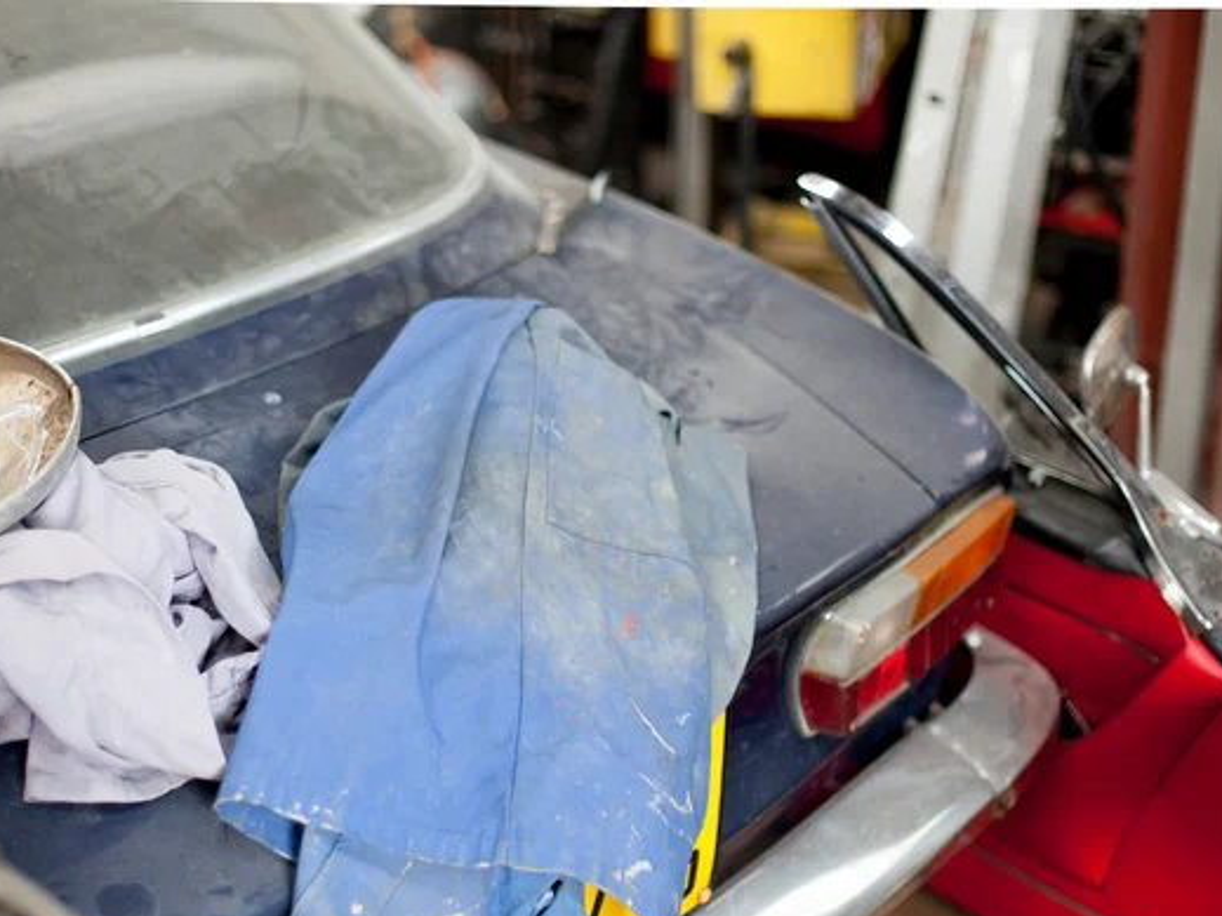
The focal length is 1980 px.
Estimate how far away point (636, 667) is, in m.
1.689
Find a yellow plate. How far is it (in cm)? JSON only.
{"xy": [695, 884], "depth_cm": 180.7}
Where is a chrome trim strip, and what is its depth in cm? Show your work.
Pixel: (1018, 375)
Edges: (811, 173), (1211, 625)
Apparent size = √((1211 - 811)² + (625 - 173)²) = 604 px
Physical size ≈ 62.7 cm
Distance = focal length · physical size / apparent size = 1980 · 62.7 / 604 = 205.5 cm
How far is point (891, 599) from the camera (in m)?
1.876
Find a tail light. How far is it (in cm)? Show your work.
Pixel: (900, 622)
Edges: (797, 724), (1013, 505)
Apparent size = √((1013 - 797)² + (724 - 505)²) = 308 px
Physical size ≈ 29.8 cm
Distance = focal length · physical size / apparent size = 1980 · 29.8 / 308 = 191.6 cm
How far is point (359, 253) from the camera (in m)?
2.088
